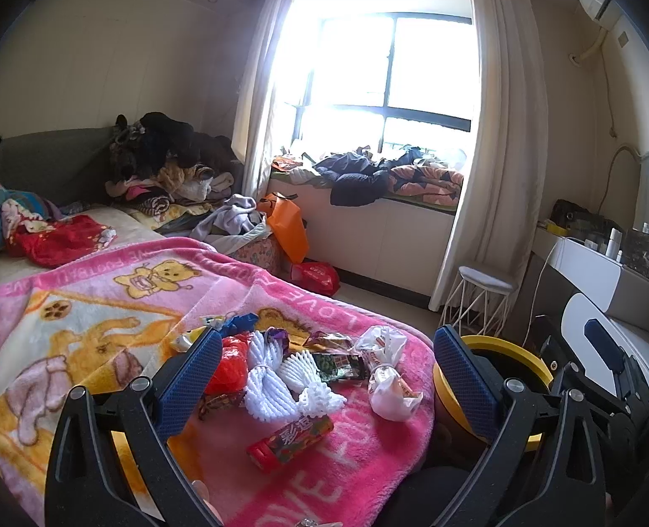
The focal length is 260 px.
Q1. From the surface at [446, 188], how far is the surface at [509, 198] (cm)? Round it. Use a full sentence.
A1. The distance of the surface at [446, 188] from the surface at [509, 198] is about 39 centimeters.

Q2. Need to know if the surface at [319, 227] is further from the camera than the surface at [509, 198].
A2. yes

Q3. Of the surface at [321, 103] and the surface at [212, 193], which one is farther from the camera? Use a full sentence.
A3. In terms of distance to the camera, between the surface at [212, 193] and the surface at [321, 103] the larger belongs to the surface at [321, 103].

Q4. how much further is the surface at [440, 132] than the surface at [317, 413] from the cam
Report lengths in cm. Round it. Use a full sentence.
A4. The camera's distance to the surface at [440, 132] is greater than its distance to the surface at [317, 413] by 166 centimeters.

Q5. What depth would a depth sensor at the camera report for the surface at [446, 188] (cm)? Round it. Use a full sentence.
A5. The range from the camera to the surface at [446, 188] is 137 centimeters.

Q6. Using depth, how far is the surface at [319, 227] from the surface at [317, 413] (cm)? Round it. Use a full sentence.
A6. The Euclidean distance from the surface at [319, 227] to the surface at [317, 413] measures 165 centimeters.

